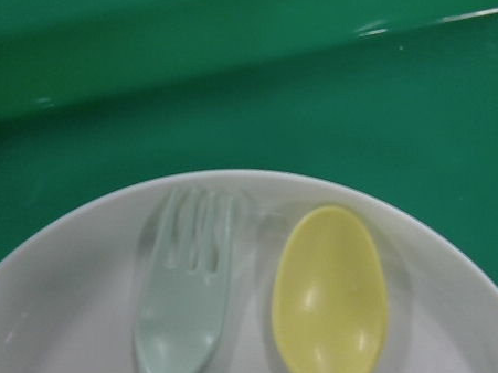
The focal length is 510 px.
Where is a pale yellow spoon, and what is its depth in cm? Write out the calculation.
Position in the image: (329, 313)
Opposite edges: (277, 348), (382, 348)
Span in the image = 382 - 277 = 105 px
Physical span ~ 3.0 cm
Depth = focal length * physical span / span in the image = 510 * 3.0 / 105 = 14.6 cm
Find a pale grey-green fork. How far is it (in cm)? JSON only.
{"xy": [179, 326], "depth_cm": 14.7}
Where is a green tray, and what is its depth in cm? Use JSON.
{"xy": [438, 106], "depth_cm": 16.3}
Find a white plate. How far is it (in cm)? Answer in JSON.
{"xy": [51, 349], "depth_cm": 15.2}
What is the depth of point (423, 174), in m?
0.162
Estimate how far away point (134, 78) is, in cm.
15.6
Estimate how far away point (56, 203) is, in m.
0.160
